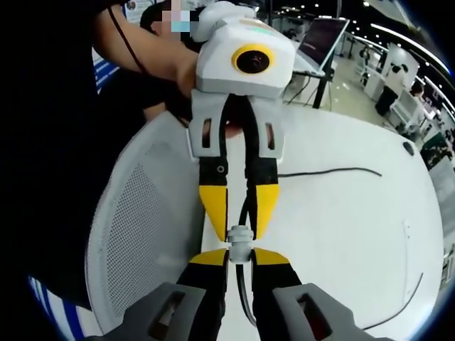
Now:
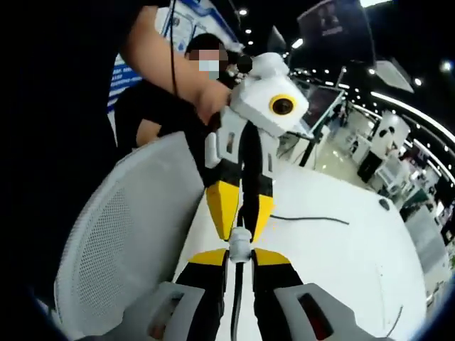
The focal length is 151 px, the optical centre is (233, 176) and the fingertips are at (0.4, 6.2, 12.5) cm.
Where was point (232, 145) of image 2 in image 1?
[209, 137]
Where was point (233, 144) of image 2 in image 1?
[211, 134]
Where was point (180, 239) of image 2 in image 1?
[201, 209]
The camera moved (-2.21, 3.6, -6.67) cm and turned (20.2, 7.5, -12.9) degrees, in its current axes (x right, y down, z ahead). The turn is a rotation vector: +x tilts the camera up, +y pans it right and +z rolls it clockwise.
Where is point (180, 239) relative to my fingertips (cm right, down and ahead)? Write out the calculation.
Match in image 1: (201, 209)
Lens distortion: too large to triangulate
Estimated depth ≈ 29.5 cm
Right of the camera ≈ -11.6 cm
Down from the camera ≈ 13.8 cm
Offset = (right, down, depth) - fingertips = (-11.6, 13.8, 29.5) - (0.4, 6.2, 12.5) = (-12.0, 7.6, 17.0) cm
Between the fingers? no
